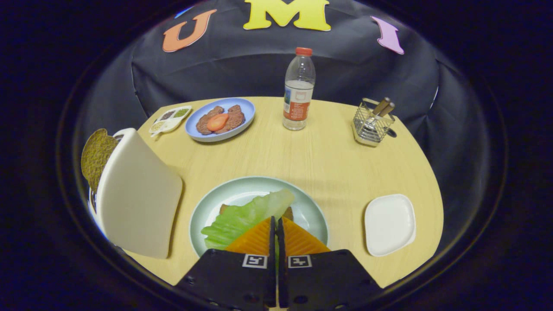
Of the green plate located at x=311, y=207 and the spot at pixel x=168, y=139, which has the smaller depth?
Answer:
The green plate located at x=311, y=207
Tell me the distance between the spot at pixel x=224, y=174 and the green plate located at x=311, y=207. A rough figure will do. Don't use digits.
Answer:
Seven inches
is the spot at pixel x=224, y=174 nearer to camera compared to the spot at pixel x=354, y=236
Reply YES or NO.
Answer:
NO
